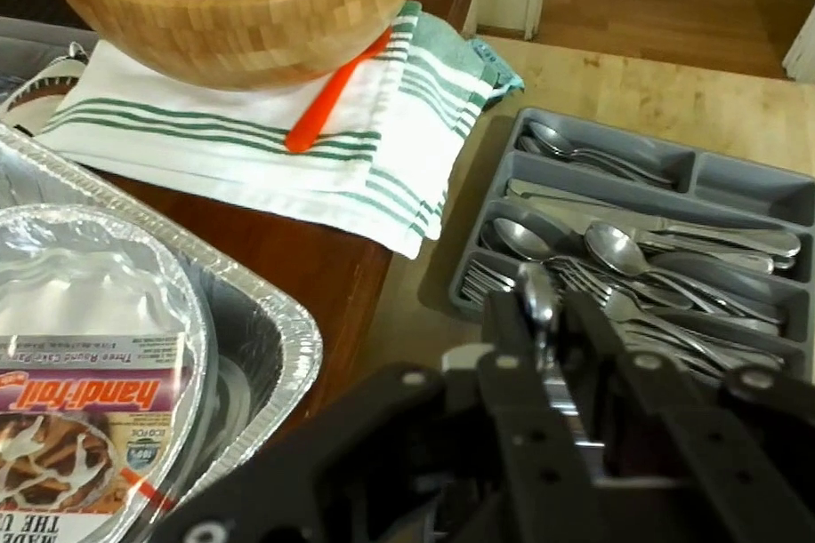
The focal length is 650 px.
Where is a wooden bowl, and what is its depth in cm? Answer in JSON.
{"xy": [239, 14], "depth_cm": 38.6}
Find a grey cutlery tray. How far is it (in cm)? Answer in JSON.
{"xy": [734, 192], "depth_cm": 67.2}
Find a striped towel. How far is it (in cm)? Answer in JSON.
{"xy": [430, 105], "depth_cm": 53.7}
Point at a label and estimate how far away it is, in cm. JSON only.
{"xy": [22, 434], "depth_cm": 36.3}
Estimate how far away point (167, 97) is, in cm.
52.2
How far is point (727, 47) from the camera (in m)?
2.127
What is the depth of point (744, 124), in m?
0.738
